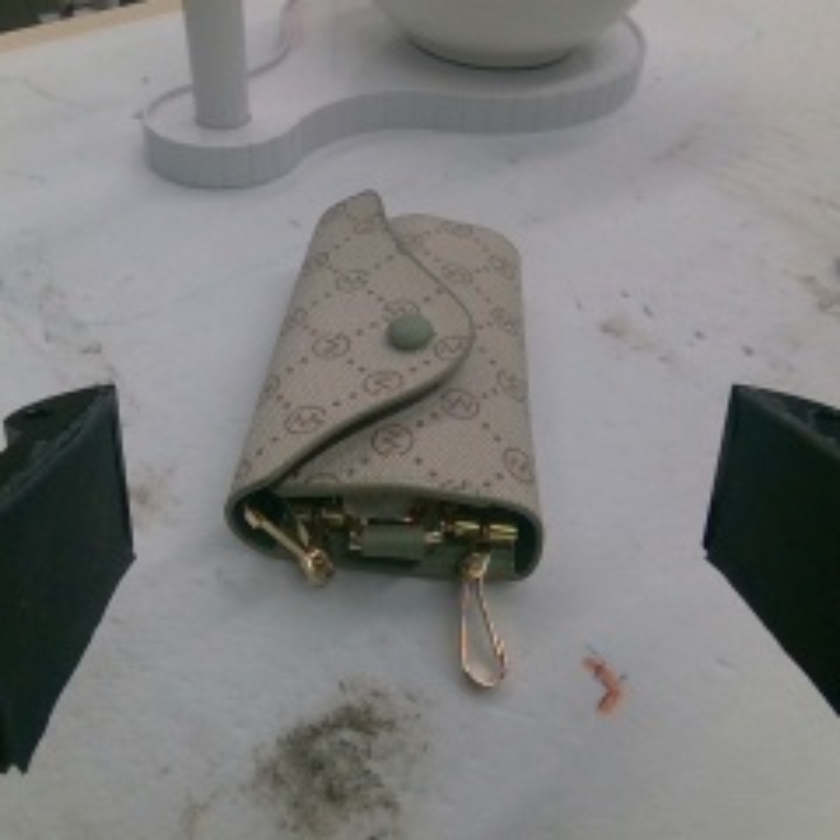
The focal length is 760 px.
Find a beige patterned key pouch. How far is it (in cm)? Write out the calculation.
Position in the image: (383, 484)
Endpoints: (262, 388), (533, 472)
Span in the image = √((533 − 262)² + (472 − 388)²) = 284 px
Real span ≈ 6.1 cm
Distance = focal length × real span ÷ span in the image = 760 × 6.1 ÷ 284 = 16.3 cm
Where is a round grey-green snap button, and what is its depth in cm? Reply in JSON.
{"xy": [407, 330], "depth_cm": 17.0}
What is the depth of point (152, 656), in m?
0.150
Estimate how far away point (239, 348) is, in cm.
21.3
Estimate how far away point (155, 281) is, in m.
0.233
